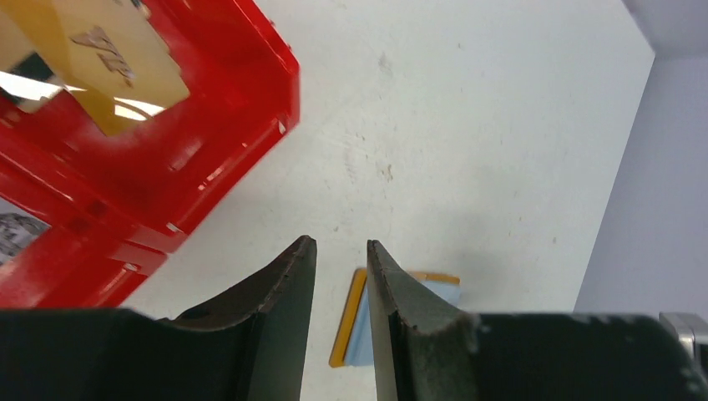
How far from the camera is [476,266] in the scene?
18.74 inches

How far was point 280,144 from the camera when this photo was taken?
0.28 meters

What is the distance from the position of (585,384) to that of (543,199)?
58.4 centimetres

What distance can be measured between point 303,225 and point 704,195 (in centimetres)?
72.3

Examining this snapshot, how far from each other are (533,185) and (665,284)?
36.8 centimetres

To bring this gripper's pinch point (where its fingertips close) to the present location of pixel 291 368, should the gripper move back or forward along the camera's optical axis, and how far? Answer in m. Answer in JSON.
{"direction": "back", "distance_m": 0.051}

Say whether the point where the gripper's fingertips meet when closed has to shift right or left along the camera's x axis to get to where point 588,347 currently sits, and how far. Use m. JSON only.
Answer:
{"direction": "right", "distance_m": 0.025}

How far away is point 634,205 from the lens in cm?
69.2

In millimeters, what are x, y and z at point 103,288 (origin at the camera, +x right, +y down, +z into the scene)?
(-132, 44, 189)

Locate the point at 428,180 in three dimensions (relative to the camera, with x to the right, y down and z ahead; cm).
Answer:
(8.1, -2.7, 38.5)

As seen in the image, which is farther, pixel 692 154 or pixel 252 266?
pixel 692 154

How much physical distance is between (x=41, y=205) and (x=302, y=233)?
0.19m

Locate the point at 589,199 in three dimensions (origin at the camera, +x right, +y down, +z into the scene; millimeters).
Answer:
(427, -10, 645)

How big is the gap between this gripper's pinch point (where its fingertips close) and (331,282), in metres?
0.20

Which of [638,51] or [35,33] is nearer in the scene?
[35,33]

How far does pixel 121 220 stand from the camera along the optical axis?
0.16m

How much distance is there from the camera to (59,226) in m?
0.14

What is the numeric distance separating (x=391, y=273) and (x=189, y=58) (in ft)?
0.65

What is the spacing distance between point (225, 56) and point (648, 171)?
79.7 cm

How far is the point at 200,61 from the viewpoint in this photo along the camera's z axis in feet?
0.75

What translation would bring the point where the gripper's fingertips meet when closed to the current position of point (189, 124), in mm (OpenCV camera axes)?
(-101, -69, 84)

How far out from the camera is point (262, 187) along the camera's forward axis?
27.7cm

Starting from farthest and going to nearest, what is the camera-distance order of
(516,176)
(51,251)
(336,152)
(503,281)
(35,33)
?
(503,281) > (516,176) > (336,152) > (51,251) > (35,33)

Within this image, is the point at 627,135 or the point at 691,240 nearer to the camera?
the point at 691,240

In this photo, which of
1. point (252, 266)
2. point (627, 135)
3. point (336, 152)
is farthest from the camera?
point (627, 135)

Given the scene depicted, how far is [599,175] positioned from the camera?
646mm

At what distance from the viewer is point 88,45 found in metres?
0.19
